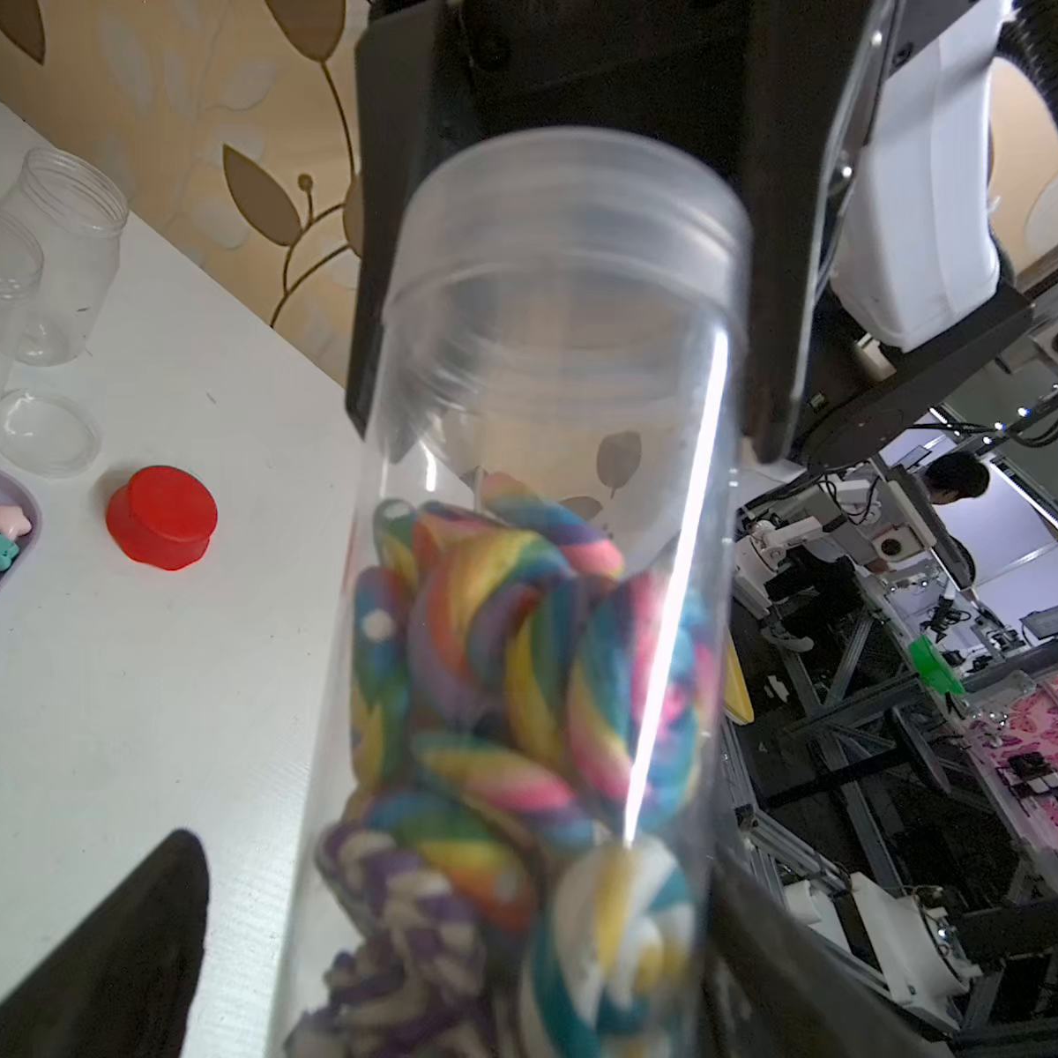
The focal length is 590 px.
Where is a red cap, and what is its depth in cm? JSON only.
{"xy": [160, 517], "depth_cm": 41.0}
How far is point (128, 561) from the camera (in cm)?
40.9
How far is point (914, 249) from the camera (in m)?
0.280
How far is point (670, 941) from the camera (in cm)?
7.1
